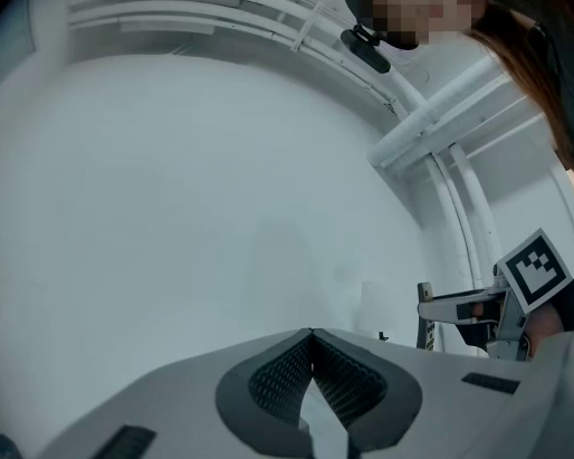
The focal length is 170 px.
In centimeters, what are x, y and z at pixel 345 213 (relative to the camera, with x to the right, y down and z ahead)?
(27.8, -7.9, 77.4)

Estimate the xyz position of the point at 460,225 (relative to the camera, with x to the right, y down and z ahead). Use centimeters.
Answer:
(97.5, -5.4, 67.0)

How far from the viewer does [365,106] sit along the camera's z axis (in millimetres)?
1504

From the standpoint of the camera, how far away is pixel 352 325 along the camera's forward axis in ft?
1.872

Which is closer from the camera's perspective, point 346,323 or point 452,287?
point 346,323

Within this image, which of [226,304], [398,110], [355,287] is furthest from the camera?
[398,110]

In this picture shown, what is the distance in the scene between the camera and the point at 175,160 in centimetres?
55.7

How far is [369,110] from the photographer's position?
1.507m

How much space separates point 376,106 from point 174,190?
2.001m

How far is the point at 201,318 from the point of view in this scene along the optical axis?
0.416 m

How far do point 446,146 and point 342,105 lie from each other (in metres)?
0.901

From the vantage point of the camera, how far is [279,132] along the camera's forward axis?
0.806 metres

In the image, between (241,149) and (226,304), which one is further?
(241,149)

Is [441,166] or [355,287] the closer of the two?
[355,287]

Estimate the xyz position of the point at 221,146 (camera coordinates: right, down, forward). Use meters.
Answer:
(-0.268, -0.336, 0.649)

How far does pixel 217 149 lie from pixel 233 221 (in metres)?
0.322

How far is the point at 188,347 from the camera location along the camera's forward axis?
0.370m

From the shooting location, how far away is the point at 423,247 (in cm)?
100.1

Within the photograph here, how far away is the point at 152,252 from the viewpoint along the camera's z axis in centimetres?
43.2

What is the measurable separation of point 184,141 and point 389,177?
1274 mm

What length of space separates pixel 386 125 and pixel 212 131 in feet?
5.298

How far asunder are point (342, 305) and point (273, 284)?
0.956 feet

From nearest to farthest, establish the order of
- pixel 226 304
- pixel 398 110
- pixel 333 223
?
pixel 226 304
pixel 333 223
pixel 398 110
